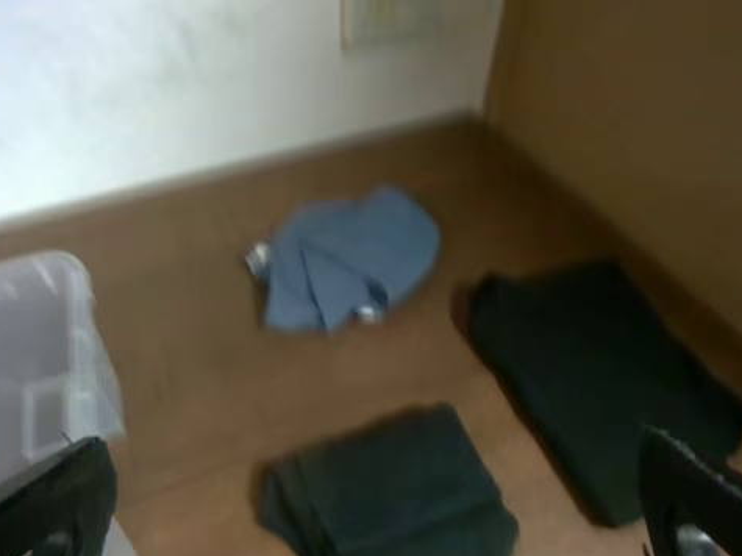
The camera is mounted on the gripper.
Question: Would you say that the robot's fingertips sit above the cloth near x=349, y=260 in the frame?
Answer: no

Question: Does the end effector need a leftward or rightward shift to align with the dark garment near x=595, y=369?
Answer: right

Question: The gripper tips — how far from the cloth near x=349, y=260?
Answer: 0.420 m

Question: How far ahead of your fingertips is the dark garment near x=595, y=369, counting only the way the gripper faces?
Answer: 0.325 m

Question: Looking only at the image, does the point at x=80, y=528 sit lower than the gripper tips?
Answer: yes

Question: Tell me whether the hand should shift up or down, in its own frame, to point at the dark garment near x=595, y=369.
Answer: down

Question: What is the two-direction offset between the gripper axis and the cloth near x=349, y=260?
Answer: 0.007 m to the left / 0.124 m down

